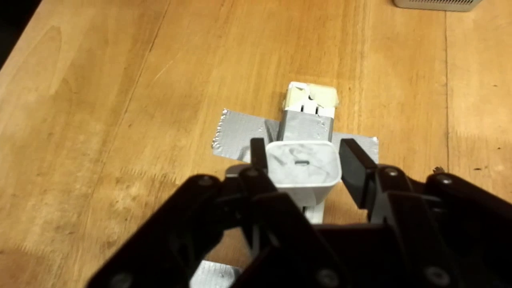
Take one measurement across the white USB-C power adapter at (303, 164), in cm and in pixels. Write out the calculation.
Real span ~ 3.9 cm
Edges: (302, 140), (305, 206)
Span in the image = sqrt((305 - 302)**2 + (206 - 140)**2) = 66 px
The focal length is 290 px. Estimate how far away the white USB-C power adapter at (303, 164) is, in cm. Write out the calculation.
Depth = focal length * real span / span in the image = 290 * 3.9 / 66 = 17.1 cm
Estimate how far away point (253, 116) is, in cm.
28.6
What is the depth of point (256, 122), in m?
0.283
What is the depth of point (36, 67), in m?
0.313
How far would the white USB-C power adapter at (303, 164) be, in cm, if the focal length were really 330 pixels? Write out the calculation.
Depth = focal length * real span / span in the image = 330 * 3.9 / 66 = 19.5 cm
